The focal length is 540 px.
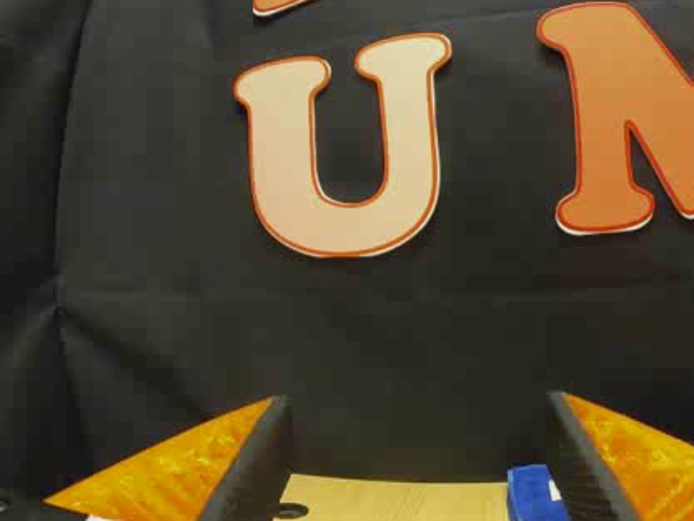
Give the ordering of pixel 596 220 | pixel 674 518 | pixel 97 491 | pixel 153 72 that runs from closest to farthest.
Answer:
pixel 674 518 < pixel 97 491 < pixel 596 220 < pixel 153 72

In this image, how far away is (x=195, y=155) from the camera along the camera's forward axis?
776 mm

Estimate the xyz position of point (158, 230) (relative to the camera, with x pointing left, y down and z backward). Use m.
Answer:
(0.289, -0.044, -0.782)

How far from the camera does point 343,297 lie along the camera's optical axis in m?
0.73

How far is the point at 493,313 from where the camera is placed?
2.186ft

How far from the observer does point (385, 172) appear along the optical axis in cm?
69.9

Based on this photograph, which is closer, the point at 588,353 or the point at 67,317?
the point at 588,353

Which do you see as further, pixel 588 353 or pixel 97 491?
pixel 588 353

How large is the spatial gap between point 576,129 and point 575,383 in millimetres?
375

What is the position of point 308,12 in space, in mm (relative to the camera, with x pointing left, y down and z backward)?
(68, -419, -722)

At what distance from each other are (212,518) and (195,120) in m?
0.77

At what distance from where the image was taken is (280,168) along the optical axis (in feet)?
2.44

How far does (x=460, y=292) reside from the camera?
0.68m

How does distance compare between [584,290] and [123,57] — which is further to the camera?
[123,57]

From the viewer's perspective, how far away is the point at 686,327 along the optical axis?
570 millimetres

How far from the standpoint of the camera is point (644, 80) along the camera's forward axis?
548mm

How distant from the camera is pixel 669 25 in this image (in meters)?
0.53

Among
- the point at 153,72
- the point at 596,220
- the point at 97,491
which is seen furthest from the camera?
the point at 153,72

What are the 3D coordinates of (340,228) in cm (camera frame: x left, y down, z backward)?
(0.9, -4.8, -72.4)

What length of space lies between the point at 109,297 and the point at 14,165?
0.889ft

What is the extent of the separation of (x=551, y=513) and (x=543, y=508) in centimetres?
1.5

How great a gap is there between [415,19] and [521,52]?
6.42 inches

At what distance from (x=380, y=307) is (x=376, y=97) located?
0.32 metres
